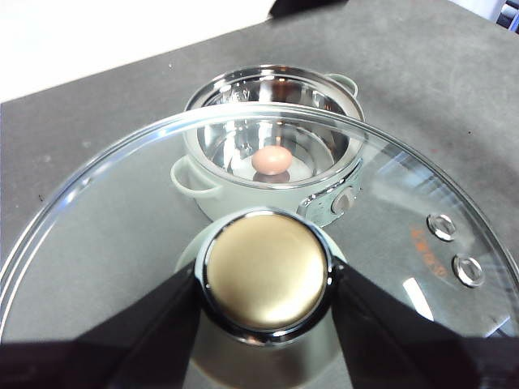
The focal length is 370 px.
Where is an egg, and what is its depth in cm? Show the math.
Position in the image: (271, 160)
Opposite edges: (251, 160), (291, 160)
Size in pixels = 291 - 251 = 40 px
Actual size ~ 5.6 cm
Depth = focal length * actual size / size in pixels = 370 * 5.6 / 40 = 51.8 cm
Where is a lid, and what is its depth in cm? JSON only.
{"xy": [112, 234], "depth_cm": 52.6}
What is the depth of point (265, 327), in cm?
9.7
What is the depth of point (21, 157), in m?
0.616
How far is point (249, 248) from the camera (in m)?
0.109
